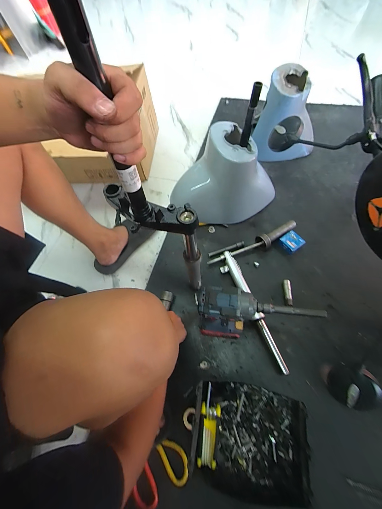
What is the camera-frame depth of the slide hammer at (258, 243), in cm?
74.5
